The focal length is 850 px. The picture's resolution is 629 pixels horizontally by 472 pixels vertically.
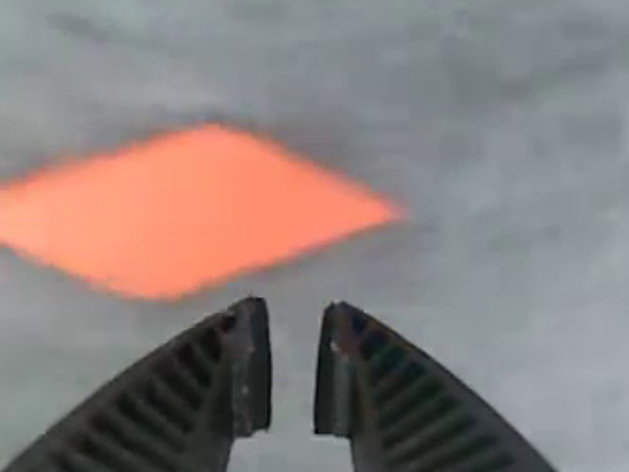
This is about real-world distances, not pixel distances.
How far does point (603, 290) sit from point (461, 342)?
31 millimetres

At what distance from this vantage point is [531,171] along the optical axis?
16.2cm

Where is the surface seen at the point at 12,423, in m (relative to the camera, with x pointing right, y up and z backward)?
(-0.054, -0.034, -0.158)

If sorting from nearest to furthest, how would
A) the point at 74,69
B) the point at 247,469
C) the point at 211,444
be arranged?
1. the point at 211,444
2. the point at 74,69
3. the point at 247,469

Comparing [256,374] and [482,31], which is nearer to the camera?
[256,374]

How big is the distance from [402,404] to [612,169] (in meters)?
0.081

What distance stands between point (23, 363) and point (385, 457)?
83 mm

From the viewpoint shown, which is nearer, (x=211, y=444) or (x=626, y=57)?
(x=211, y=444)

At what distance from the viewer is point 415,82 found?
6.07 inches

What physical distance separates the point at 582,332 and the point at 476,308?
0.023 meters

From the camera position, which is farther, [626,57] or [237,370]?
[626,57]

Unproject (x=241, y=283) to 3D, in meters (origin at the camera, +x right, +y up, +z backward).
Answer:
(-0.013, -0.009, -0.158)

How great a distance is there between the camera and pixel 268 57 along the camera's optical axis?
5.86 inches

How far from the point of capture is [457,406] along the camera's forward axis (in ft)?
0.345

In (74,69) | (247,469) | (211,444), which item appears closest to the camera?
(211,444)

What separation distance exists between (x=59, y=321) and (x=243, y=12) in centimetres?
6.4

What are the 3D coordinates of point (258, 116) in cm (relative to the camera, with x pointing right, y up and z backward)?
(-1.0, 2.1, -15.1)

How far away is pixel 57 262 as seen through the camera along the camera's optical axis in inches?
5.94

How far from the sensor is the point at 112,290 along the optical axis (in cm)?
15.4

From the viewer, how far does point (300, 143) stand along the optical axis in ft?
0.503

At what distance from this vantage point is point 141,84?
0.146 meters

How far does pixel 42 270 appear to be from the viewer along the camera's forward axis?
15.2cm
